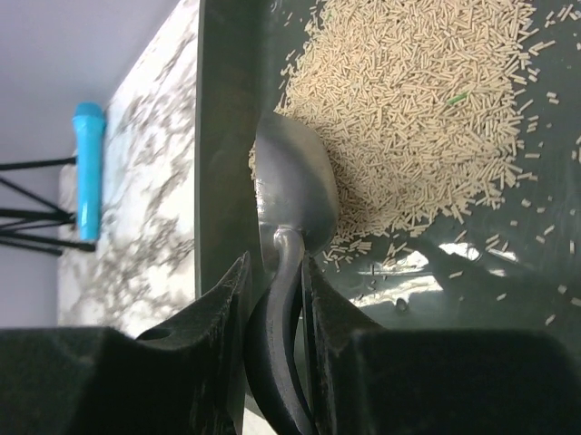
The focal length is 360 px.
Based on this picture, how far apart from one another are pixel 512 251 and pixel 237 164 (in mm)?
203

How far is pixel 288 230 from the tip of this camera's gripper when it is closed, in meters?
0.02

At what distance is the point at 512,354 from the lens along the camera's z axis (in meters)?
0.03

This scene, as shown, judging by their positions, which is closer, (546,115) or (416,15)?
(546,115)

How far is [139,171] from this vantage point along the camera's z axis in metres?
0.50

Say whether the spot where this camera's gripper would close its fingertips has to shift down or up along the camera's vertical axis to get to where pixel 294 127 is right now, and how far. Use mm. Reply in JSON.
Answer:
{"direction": "up", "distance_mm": 70}

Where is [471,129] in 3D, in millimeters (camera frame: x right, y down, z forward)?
(96, -49, 190)

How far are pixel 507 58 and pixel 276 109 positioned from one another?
0.17m

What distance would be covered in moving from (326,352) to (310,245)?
0.11 metres

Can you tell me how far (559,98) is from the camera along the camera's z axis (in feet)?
0.54

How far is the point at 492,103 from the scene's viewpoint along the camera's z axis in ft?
0.61

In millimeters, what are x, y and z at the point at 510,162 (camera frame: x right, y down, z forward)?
(109, -28, 177)

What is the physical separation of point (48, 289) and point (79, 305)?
0.18m

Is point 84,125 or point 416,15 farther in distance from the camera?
point 84,125

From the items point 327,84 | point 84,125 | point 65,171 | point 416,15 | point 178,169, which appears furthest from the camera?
point 65,171

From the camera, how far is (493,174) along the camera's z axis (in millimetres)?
181

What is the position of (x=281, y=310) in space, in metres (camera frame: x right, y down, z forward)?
(-0.004, 0.031, 0.119)

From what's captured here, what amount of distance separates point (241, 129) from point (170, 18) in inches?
11.52

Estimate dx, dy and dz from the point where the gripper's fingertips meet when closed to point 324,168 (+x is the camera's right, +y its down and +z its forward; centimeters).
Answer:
(2.2, -4.5, 3.0)

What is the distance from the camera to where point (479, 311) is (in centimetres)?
17.8

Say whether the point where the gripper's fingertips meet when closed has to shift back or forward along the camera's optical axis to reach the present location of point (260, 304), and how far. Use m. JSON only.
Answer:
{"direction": "back", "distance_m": 0.025}

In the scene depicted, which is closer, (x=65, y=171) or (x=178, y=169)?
(x=178, y=169)

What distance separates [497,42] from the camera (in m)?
0.19

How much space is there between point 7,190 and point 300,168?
658 mm

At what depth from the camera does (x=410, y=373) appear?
0.03 meters

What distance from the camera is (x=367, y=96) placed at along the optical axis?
23.6 centimetres

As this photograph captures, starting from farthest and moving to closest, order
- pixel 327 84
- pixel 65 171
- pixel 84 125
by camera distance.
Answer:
pixel 65 171, pixel 84 125, pixel 327 84
